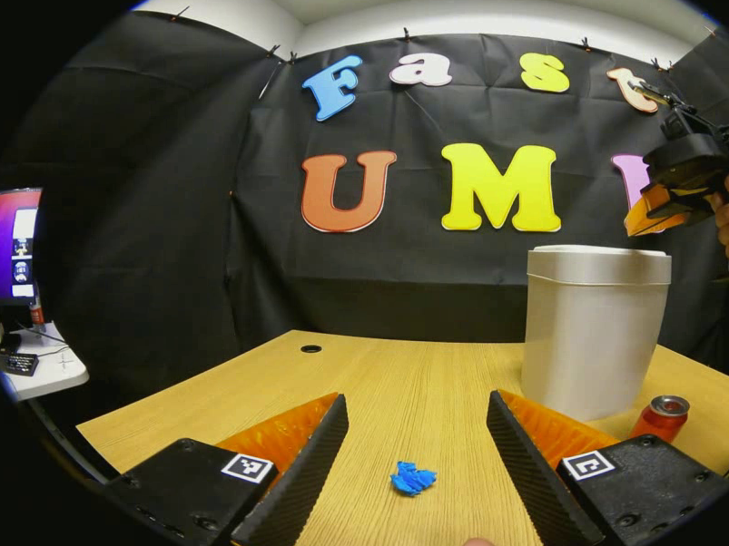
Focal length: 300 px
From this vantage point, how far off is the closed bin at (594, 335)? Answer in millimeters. I'd say 269 millimeters.
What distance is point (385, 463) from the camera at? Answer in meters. 0.284 meters or so.
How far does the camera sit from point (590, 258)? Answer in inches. I'd estimate 10.4 inches.
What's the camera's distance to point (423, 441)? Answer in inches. Approximately 12.8 inches.
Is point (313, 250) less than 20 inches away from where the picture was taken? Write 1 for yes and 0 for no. 0
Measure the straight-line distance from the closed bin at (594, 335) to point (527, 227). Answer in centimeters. approx 55.1 centimeters
